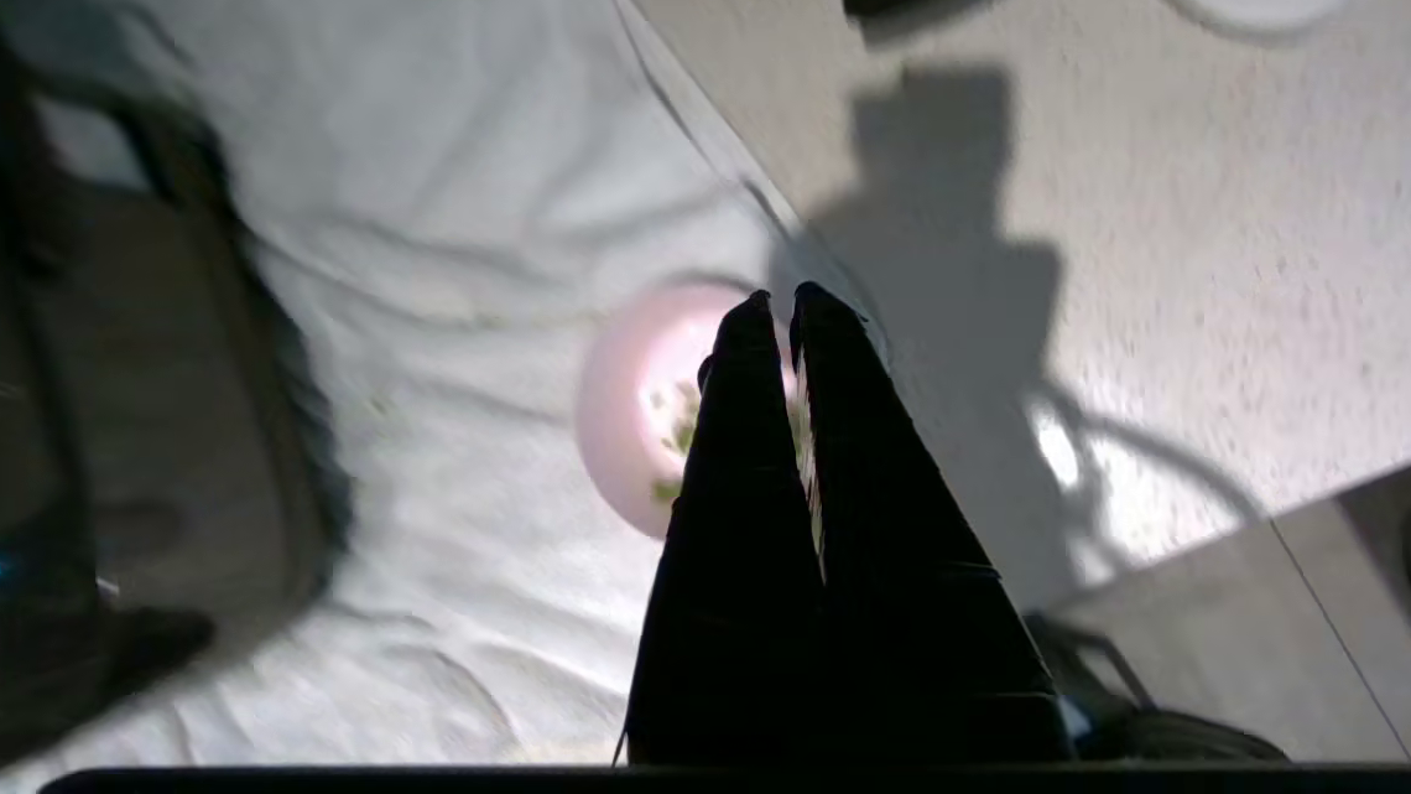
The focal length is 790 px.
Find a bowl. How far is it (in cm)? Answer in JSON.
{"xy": [624, 398], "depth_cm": 40.4}
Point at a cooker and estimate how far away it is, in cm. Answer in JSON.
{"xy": [124, 398], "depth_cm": 34.9}
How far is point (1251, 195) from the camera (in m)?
0.326
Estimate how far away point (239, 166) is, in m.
0.469
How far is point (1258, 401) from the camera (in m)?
0.326
